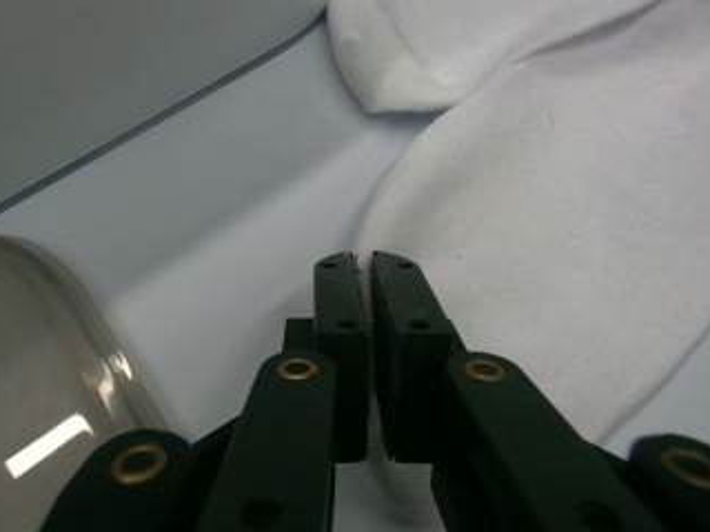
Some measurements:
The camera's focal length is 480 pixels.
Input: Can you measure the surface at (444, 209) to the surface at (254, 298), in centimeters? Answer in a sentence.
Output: The actual distance between the surface at (444, 209) and the surface at (254, 298) is close to 5.2 centimeters.
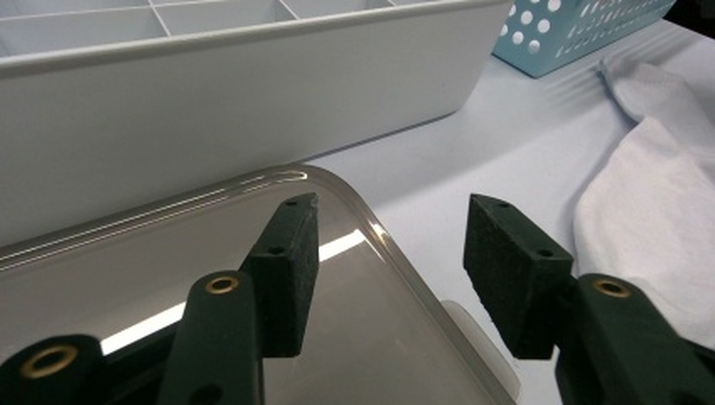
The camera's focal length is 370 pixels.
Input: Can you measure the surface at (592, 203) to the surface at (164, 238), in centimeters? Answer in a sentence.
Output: The actual distance between the surface at (592, 203) and the surface at (164, 238) is close to 22.5 centimeters.
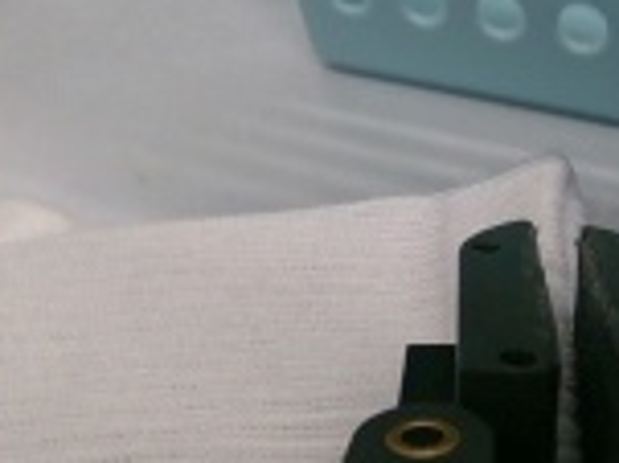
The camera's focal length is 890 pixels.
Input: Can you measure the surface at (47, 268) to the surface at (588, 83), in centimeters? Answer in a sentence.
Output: The actual distance between the surface at (47, 268) and the surface at (588, 83) is close to 9.6 centimeters.
